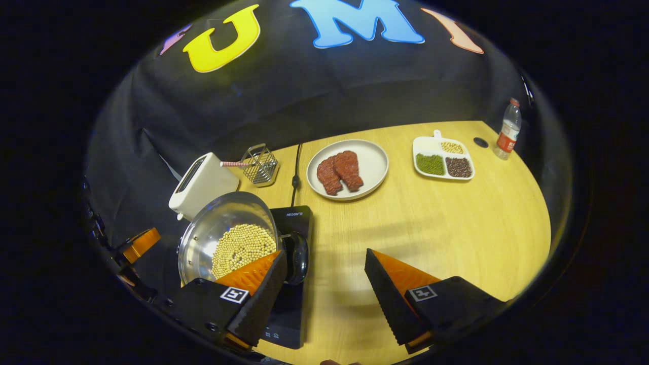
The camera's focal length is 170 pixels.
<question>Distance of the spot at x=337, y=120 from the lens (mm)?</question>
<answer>About 498 millimetres</answer>
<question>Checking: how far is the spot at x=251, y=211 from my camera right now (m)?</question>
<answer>About 0.268 metres</answer>
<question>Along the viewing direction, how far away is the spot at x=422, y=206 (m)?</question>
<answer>About 0.288 metres</answer>
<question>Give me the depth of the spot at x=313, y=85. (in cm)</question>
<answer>About 39.9 centimetres</answer>
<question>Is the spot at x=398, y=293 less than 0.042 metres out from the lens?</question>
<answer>Nope</answer>
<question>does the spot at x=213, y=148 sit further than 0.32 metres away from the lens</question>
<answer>Yep</answer>
